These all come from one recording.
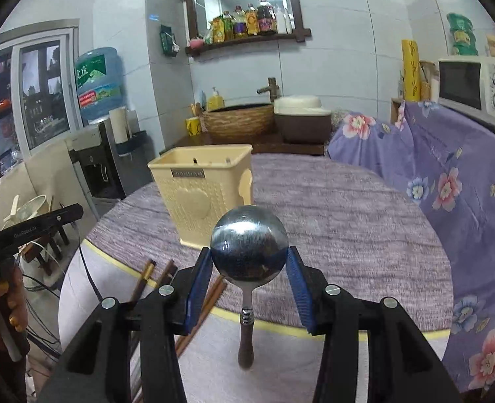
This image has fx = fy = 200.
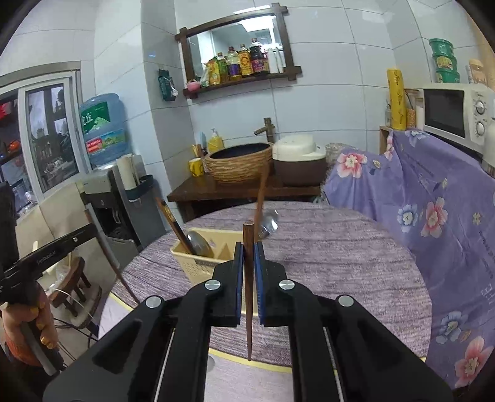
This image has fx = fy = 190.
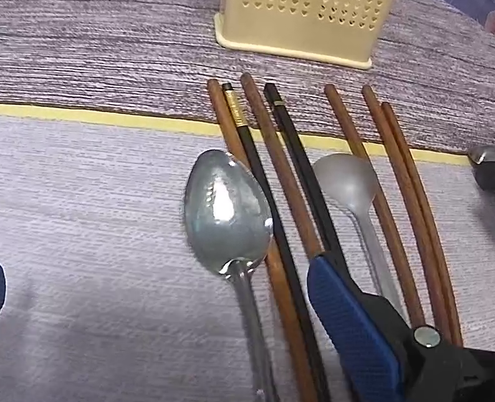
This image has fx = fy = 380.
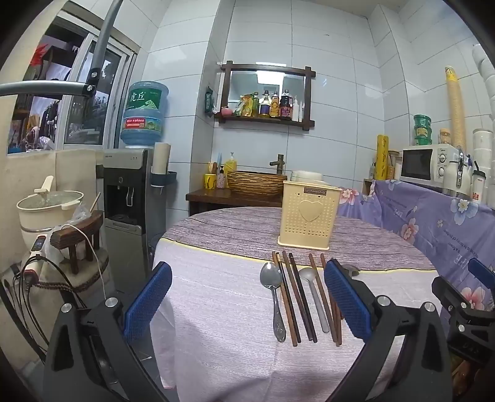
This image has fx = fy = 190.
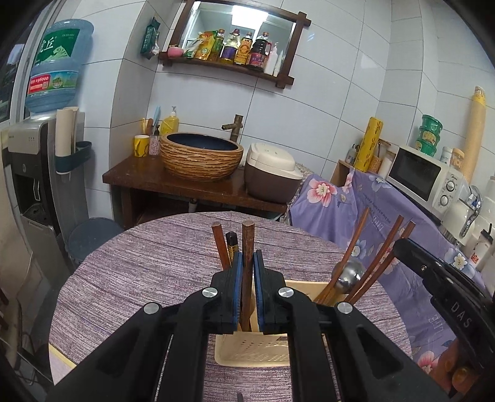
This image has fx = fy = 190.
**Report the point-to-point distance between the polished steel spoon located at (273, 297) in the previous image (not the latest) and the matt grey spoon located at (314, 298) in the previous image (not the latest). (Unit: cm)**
approx 6.3 cm

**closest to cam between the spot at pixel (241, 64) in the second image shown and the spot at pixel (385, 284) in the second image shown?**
The spot at pixel (385, 284) in the second image shown is closer.

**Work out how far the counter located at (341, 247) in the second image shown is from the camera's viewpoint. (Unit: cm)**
42.3 cm or so.

